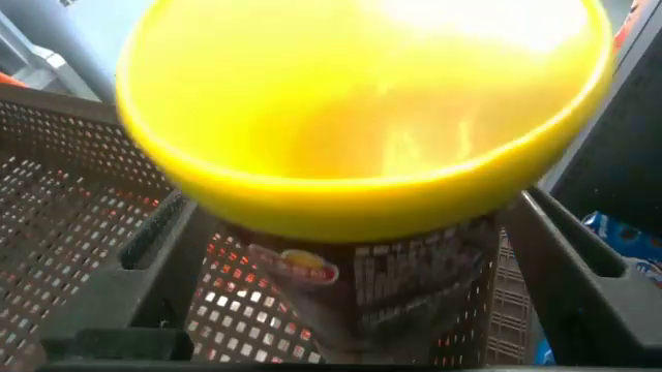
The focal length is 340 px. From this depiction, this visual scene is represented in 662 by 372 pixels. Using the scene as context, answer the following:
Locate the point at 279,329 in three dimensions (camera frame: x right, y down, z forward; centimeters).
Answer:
(-3.6, 9.8, 23.8)

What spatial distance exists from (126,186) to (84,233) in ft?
0.184

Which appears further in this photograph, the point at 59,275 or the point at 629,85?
the point at 629,85

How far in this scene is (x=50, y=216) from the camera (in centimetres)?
33.1

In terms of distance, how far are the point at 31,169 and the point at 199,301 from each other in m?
0.286

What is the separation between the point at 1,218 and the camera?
0.339 m

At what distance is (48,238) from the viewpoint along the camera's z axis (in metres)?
0.316

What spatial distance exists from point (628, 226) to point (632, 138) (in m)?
0.114

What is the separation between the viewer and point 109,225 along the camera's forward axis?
0.313m

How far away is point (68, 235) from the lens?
31.4 cm

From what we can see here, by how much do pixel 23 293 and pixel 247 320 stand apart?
20.5cm

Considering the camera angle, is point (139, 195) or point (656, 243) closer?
point (139, 195)

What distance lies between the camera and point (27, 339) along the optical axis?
0.259m

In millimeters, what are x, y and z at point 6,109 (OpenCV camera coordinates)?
(-327, -83, 336)

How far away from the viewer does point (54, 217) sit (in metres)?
0.330

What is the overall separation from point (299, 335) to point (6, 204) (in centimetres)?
35.1

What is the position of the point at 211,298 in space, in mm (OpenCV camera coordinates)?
(-92, 83, 260)

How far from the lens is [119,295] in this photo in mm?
72

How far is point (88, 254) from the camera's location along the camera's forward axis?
29.7cm

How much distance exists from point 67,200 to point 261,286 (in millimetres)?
238

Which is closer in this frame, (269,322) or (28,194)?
(269,322)

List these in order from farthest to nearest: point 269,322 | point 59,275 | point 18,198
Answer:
point 18,198
point 59,275
point 269,322

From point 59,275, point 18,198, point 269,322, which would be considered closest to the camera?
point 269,322
